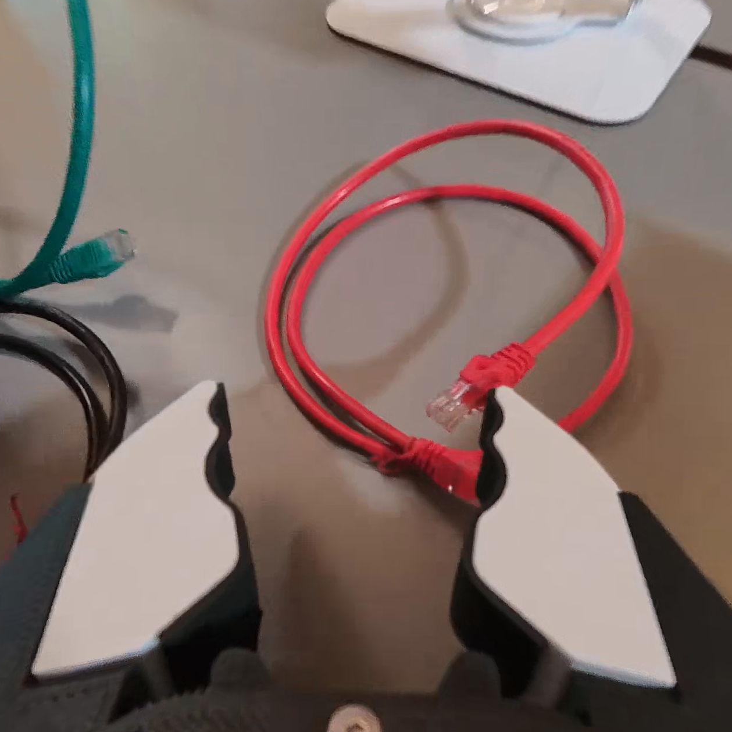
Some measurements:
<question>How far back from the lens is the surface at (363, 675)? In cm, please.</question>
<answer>Approx. 13.7 cm</answer>
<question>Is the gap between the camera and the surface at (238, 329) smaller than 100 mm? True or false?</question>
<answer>False</answer>
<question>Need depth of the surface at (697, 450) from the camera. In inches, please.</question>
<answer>Approx. 7.0 in</answer>
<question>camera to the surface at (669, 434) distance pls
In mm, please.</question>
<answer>Approx. 182 mm</answer>
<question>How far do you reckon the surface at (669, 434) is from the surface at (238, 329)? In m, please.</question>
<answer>Approx. 0.182 m</answer>
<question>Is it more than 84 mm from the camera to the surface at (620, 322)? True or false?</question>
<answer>True</answer>
